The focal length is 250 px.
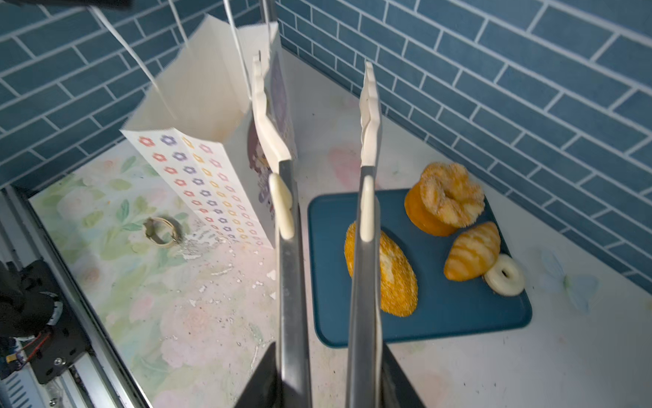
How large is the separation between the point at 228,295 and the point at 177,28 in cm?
60.1

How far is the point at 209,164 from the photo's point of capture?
292 millimetres

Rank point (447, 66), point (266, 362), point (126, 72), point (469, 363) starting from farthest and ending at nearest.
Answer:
point (126, 72) → point (447, 66) → point (469, 363) → point (266, 362)

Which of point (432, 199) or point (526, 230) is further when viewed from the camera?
point (526, 230)

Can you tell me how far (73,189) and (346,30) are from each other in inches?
27.71

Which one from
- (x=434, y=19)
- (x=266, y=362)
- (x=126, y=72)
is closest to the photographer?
(x=266, y=362)

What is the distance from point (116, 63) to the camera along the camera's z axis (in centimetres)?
55.9

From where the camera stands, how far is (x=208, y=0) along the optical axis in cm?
62.9

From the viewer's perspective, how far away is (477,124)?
0.533 meters

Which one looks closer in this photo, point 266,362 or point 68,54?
point 266,362

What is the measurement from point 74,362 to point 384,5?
2.667ft

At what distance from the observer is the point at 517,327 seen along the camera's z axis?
0.430m

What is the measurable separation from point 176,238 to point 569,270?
768 millimetres

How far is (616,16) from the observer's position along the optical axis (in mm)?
327

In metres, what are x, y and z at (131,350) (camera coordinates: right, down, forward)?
(-0.319, 0.224, 0.401)

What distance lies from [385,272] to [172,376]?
37.3cm

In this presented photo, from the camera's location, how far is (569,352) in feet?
1.387

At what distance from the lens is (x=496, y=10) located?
0.406 metres

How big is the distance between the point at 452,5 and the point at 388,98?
0.233 meters

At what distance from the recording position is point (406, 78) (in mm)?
588

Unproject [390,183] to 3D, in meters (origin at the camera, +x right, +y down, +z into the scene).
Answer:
(0.146, -0.040, 0.568)

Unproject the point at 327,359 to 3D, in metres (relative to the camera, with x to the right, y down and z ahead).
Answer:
(0.003, 0.237, 0.403)
